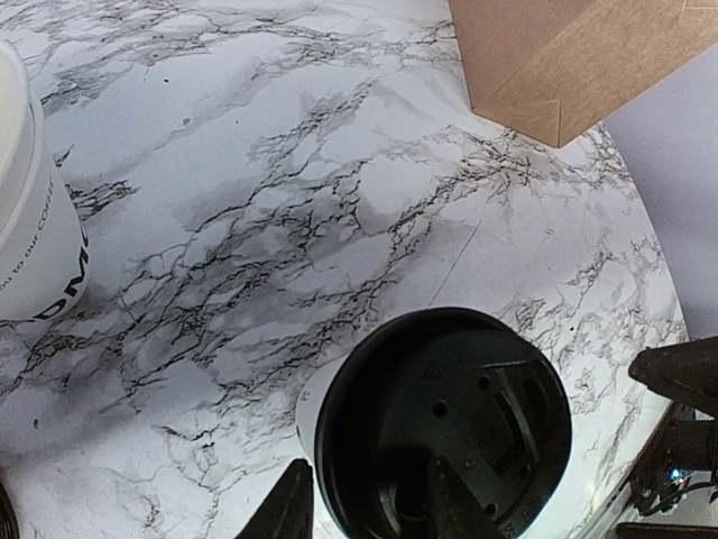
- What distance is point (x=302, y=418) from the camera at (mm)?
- I'd estimate 195 mm.
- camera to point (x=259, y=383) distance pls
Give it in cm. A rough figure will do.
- 19 cm or so.
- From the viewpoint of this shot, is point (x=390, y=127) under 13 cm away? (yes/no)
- no
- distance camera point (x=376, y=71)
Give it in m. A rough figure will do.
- About 0.28 m.
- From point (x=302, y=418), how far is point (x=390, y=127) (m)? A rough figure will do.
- Just about 0.21 m.
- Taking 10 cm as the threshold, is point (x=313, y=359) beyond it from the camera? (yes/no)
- yes
